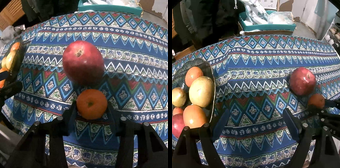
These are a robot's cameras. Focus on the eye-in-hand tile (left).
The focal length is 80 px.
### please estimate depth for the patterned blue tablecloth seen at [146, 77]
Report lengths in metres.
Approximately 0.140 metres

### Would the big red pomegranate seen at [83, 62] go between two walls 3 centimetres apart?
No

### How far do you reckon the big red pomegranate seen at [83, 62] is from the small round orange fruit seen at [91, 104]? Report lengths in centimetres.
Approximately 5.4 centimetres

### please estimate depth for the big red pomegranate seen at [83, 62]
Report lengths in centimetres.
Approximately 10.0 centimetres

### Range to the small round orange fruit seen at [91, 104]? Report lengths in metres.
Approximately 0.094 metres

